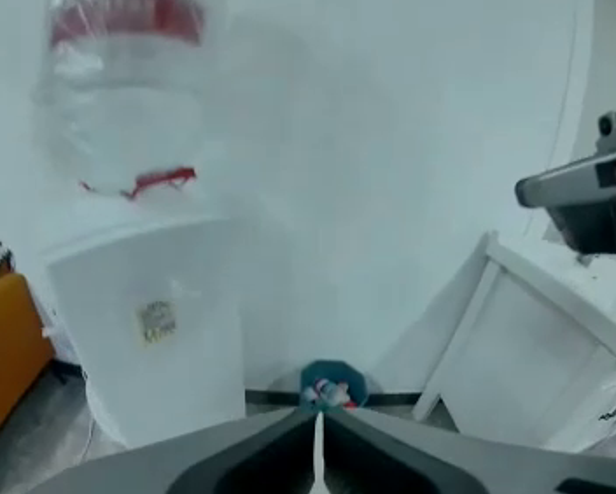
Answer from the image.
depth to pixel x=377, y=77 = 56.0 cm.
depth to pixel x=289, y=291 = 77.1 cm.
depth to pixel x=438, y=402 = 99.6 cm.
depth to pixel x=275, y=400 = 96.1 cm.
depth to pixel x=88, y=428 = 70.6 cm.
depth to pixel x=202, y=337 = 42.2 cm.
